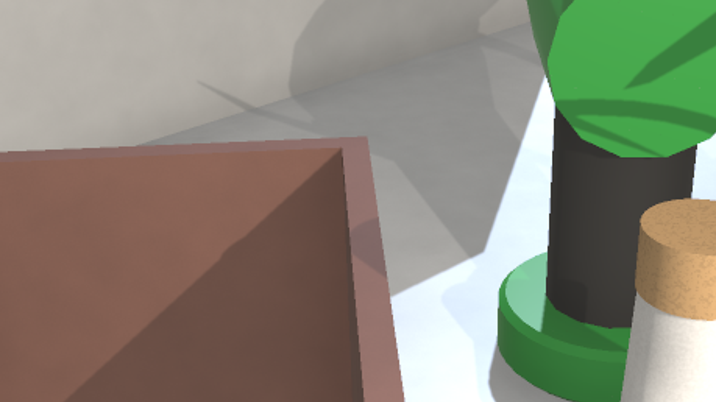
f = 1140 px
As for point <559, 2> and point <393, 201>, the farther away is point <393, 201>.
The z-distance from the camera to point <535, 359> is 595 mm.
From the lens, point <601, 394> is about 581 mm away.
Measured point to point, point <8, 296> and point <559, 2> are 276 mm apart.
The real-world distance between point <393, 201> and point <694, 33> is approximately 347 mm.
The camera is separated from point <8, 296> by 497 mm.
The depth at point <694, 33> is 507 mm.
The camera's distance to point <616, 173> comes out to 555 mm.
